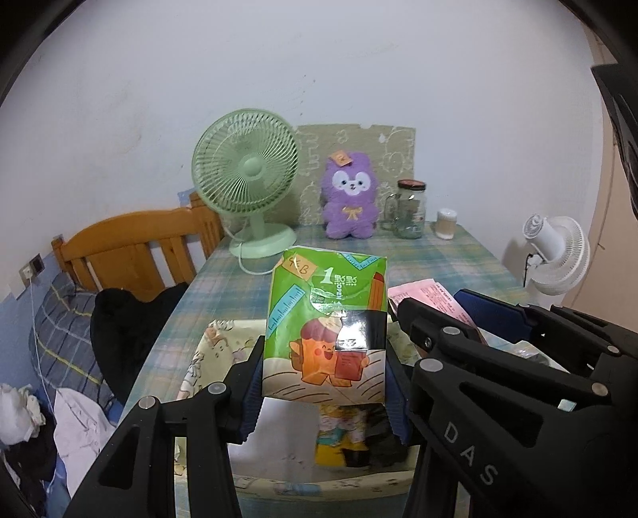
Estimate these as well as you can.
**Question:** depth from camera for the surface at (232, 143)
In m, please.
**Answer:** About 0.373 metres.

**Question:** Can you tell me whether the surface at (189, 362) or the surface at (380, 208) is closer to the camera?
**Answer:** The surface at (189, 362).

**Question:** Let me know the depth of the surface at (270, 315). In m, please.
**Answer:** About 0.103 metres.

